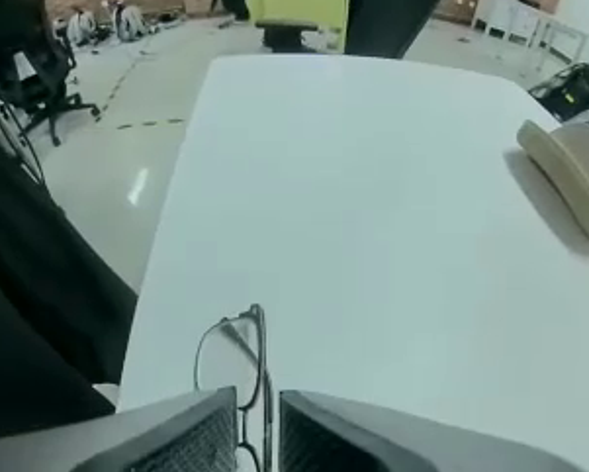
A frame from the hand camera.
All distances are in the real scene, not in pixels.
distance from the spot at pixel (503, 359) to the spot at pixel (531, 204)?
Approximately 19.1 cm.
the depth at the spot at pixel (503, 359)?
Approximately 18.2 cm.
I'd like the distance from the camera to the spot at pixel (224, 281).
Approximately 20.8 cm.
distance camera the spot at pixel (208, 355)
Approximately 17.2 cm.
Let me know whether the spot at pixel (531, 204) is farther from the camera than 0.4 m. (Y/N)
N.
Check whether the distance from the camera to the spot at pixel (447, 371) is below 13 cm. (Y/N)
N.
